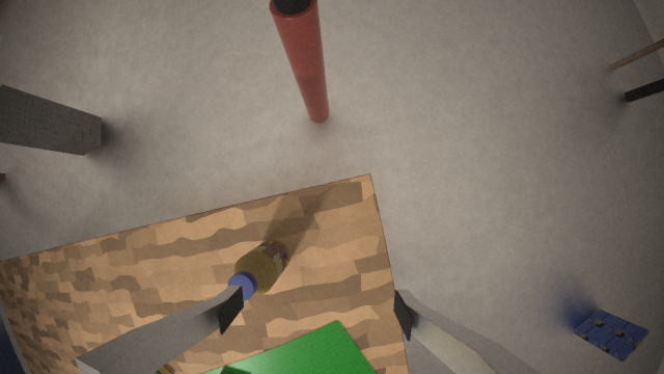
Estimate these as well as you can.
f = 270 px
Can you tell how far the bottle at column 260, row 268 is from the camera, in inches? Return JSON. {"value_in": 11.4}
Length of the straight line joining the bottle at column 260, row 268 and the point at column 426, row 230, in inches? Return JSON. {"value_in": 38.0}
Need depth of the point at column 151, row 98 from the camera. Use inches. Return JSON. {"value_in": 45.4}
please estimate depth for the point at column 426, row 230
Use inches. Return JSON. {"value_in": 43.6}
